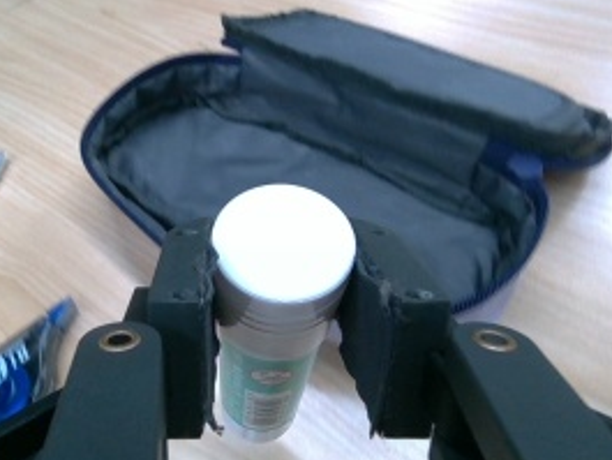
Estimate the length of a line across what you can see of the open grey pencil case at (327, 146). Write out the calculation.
Physical size ~ 21.5 cm
Opposite edges: (112, 95), (546, 199)
Size in the image = sqrt((546 - 112)**2 + (199 - 95)**2) = 446 px
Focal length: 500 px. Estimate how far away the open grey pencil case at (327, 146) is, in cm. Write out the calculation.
Depth = focal length * physical size / size in the image = 500 * 21.5 / 446 = 24.1 cm
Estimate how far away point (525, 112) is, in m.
0.229
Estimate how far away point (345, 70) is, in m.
0.252
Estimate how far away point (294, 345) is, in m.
0.097
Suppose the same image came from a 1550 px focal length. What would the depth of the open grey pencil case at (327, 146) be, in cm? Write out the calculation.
Depth = focal length * physical size / size in the image = 1550 * 21.5 / 446 = 74.7 cm
